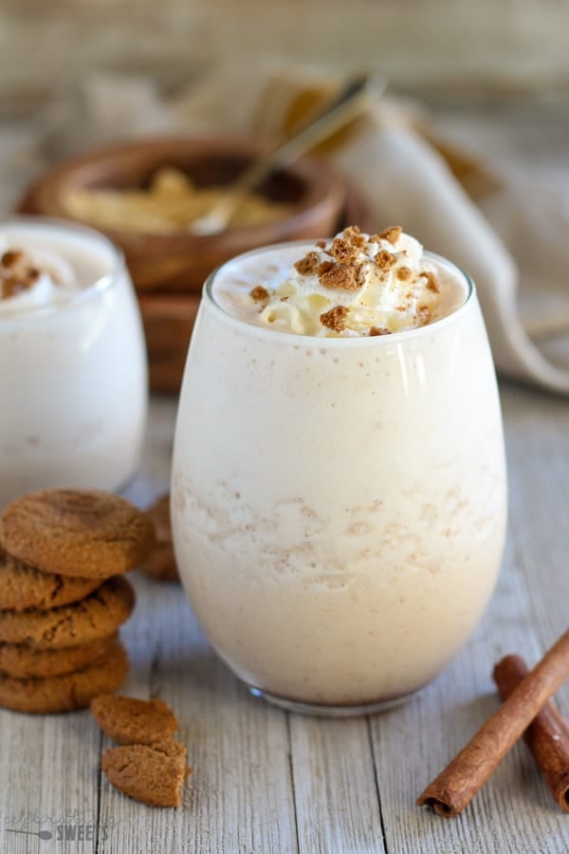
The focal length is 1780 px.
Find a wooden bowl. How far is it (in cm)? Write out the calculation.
Location: (194, 255)
Edges: (21, 210), (359, 198)
Apparent size = √((359 − 21)² + (210 − 198)²) = 338 px
Actual size ≈ 13.5 cm
Depth = focal length × actual size ÷ apparent size = 1780 × 13.5 ÷ 338 = 71.1 cm
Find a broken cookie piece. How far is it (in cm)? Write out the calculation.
Location: (134, 719)
Edges: (91, 711), (177, 727)
Apparent size = √((177 − 91)² + (727 − 711)²) = 87 px
Actual size ≈ 2.4 cm
Depth = focal length × actual size ÷ apparent size = 1780 × 2.4 ÷ 87 = 49.1 cm
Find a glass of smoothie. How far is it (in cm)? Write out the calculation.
Location: (339, 470)
Edges: (335, 713), (346, 231)
Apparent size = √((346 − 335)² + (713 − 231)²) = 482 px
Actual size ≈ 12.6 cm
Depth = focal length × actual size ÷ apparent size = 1780 × 12.6 ÷ 482 = 46.5 cm
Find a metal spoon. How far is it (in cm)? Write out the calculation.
Location: (292, 150)
Edges: (192, 232), (381, 76)
Apparent size = √((381 − 192)² + (232 − 76)²) = 245 px
Actual size ≈ 10.6 cm
Depth = focal length × actual size ÷ apparent size = 1780 × 10.6 ÷ 245 = 77.0 cm
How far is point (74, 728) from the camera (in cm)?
49.7
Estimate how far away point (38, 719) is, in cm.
50.1
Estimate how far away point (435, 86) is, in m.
1.047
